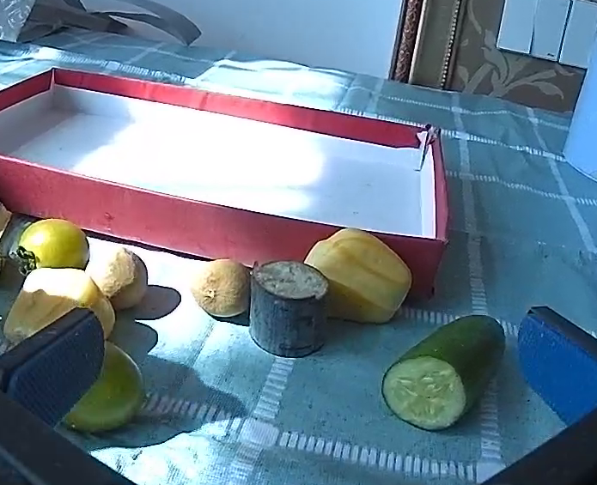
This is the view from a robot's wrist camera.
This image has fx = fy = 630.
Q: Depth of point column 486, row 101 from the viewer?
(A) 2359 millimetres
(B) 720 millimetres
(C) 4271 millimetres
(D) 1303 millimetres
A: (B)
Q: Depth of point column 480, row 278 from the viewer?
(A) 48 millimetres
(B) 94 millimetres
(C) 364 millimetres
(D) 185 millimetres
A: (C)
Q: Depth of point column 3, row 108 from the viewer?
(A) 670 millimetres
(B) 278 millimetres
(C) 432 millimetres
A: (C)
